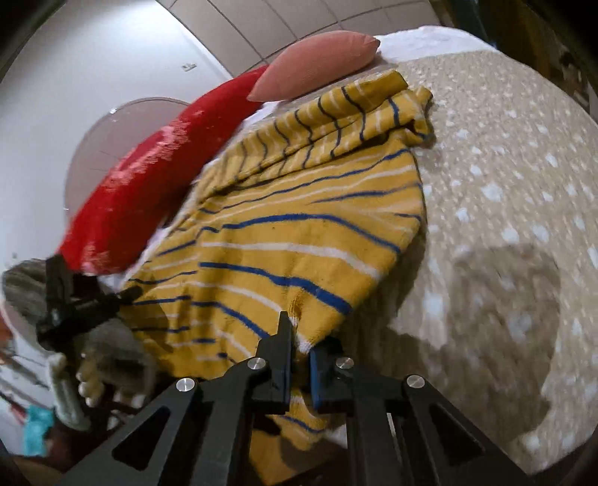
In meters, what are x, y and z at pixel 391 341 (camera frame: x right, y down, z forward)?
(0.057, 0.051, 0.123)

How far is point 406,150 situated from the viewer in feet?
0.60

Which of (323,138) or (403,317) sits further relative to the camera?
(323,138)

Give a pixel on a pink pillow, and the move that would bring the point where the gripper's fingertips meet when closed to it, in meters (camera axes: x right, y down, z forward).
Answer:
[318,60], offset (0.060, -0.560, 0.314)

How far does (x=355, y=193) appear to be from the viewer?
0.628 ft

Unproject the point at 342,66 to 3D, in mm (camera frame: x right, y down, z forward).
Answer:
(127, -511, 449)

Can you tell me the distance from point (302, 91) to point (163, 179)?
0.49 m

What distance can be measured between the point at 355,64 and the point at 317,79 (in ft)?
0.39

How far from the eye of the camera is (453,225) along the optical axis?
13.2 cm

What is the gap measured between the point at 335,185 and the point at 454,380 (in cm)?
19.2

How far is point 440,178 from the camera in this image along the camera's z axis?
0.16 metres

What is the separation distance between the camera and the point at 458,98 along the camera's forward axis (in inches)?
7.66

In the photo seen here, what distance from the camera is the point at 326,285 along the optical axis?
0.12 m

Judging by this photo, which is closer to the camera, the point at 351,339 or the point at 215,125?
the point at 351,339

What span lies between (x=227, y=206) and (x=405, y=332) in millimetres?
300

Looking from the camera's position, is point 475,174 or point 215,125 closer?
point 475,174

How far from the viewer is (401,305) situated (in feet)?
0.43

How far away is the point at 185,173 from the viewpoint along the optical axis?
618 mm
